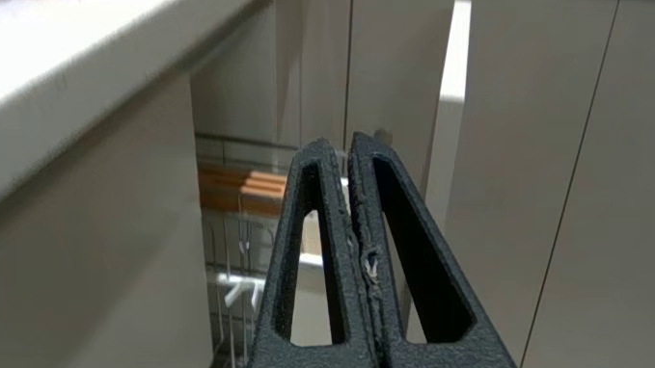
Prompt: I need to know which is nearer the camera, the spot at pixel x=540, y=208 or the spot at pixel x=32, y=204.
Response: The spot at pixel x=32, y=204

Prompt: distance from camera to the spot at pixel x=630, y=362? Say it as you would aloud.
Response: One hundred one centimetres

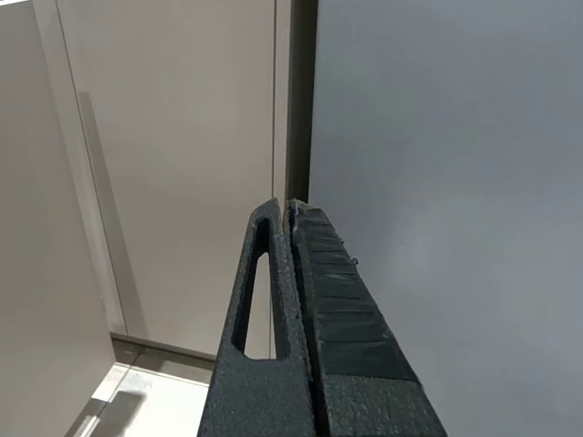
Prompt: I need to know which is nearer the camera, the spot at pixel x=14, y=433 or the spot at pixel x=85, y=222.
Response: The spot at pixel x=14, y=433

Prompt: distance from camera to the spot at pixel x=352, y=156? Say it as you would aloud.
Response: Fifty-seven centimetres

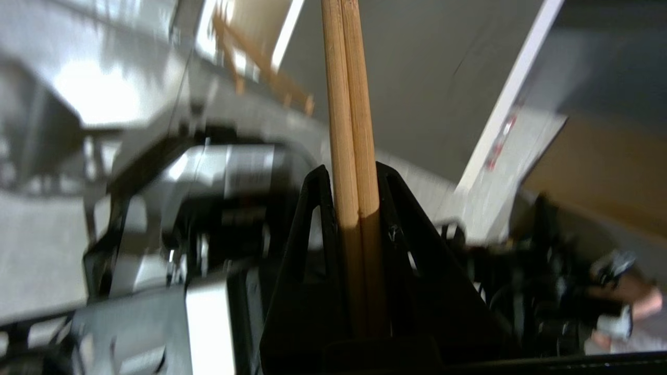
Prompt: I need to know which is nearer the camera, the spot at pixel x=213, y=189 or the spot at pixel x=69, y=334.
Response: The spot at pixel x=69, y=334

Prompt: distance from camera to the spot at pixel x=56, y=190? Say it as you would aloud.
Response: Seventy-three centimetres

